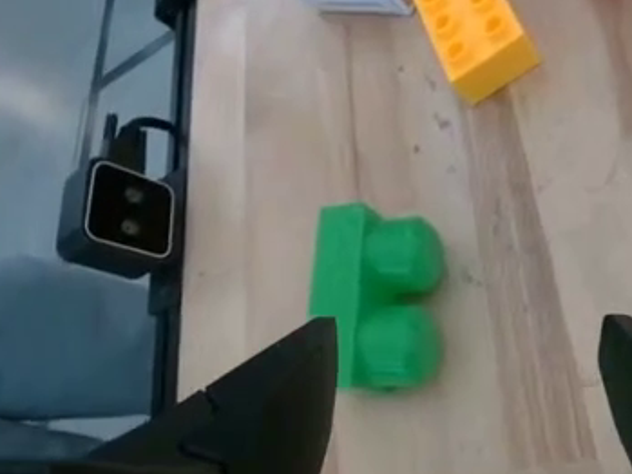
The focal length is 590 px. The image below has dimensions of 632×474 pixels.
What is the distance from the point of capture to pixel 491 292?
0.639ft

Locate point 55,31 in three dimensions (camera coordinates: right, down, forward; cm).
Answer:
(-115.4, -92.5, 284.2)

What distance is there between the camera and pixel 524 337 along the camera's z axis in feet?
0.60

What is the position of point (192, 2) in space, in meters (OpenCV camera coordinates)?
(-0.078, -0.152, 0.397)

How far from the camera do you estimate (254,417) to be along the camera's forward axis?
2.70 inches

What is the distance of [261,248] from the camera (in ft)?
0.91

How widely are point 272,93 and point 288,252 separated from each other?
0.09m

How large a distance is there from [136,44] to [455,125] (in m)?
2.31

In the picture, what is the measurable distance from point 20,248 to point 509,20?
2.46m

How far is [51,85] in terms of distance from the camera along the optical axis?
2.67 m

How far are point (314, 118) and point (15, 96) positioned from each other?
2.96 metres

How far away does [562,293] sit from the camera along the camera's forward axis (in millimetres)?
178

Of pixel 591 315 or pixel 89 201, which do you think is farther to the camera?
pixel 89 201

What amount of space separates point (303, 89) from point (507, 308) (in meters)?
0.16

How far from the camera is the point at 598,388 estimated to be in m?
0.16

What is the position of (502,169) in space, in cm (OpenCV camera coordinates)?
(6.8, -2.5, 20.7)

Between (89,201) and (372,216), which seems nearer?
(372,216)

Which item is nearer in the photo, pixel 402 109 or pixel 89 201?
pixel 402 109

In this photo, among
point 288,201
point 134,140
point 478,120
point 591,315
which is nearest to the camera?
point 591,315

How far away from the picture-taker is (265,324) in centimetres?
26.1

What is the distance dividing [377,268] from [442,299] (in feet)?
0.10

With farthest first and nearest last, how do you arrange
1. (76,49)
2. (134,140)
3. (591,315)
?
1. (76,49)
2. (134,140)
3. (591,315)

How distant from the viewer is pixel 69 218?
0.29 metres
